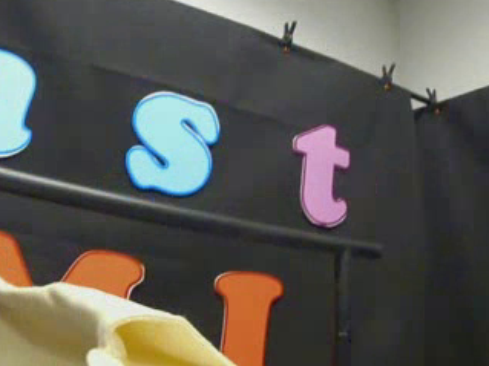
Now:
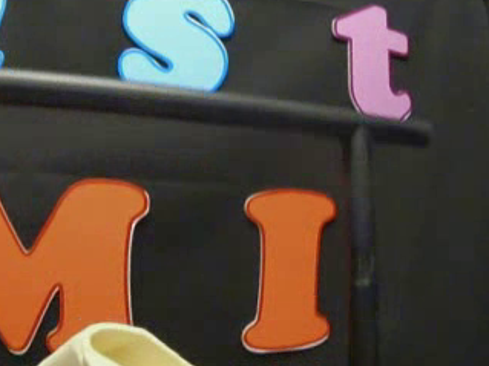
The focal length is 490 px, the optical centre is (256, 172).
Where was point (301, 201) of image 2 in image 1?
[258, 282]
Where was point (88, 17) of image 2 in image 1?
[104, 112]
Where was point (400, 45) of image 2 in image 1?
[344, 160]
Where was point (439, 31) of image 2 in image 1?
[376, 149]
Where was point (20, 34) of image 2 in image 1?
[47, 118]
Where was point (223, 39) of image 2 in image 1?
[209, 145]
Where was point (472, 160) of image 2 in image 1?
[391, 255]
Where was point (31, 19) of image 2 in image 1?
[56, 106]
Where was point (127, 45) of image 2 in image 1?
[134, 142]
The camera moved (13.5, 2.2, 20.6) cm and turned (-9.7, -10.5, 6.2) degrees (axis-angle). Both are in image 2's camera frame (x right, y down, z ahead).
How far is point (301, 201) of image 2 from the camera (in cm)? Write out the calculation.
In image 1: (258, 282)
Lens distortion: too large to triangulate
Estimated depth ~ 82.7 cm
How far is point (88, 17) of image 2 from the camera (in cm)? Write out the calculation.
In image 1: (104, 112)
Lens distortion: too large to triangulate
Estimated depth ~ 76.8 cm
